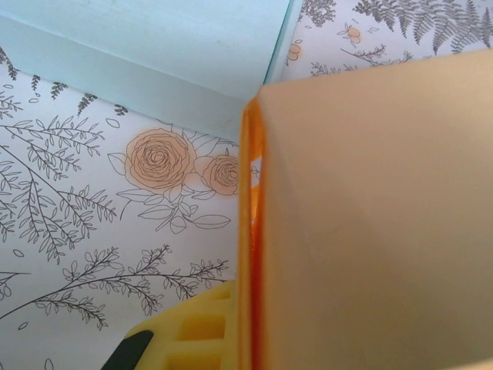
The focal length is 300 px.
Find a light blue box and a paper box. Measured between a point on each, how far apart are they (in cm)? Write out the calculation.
Light blue box: pixel (183, 62), depth ≈ 15.4 cm
Paper box: pixel (367, 248), depth ≈ 5.5 cm
Difference across the image ≈ 9.3 cm
Depth difference = 15.4 - 5.5 = 9.9 cm
Straight-line distance = √(difference across the image² + depth difference²) = √(9.3² + 9.9²) = 13.6 cm
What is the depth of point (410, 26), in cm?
26.9
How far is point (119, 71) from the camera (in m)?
0.157
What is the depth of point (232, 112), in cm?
16.4
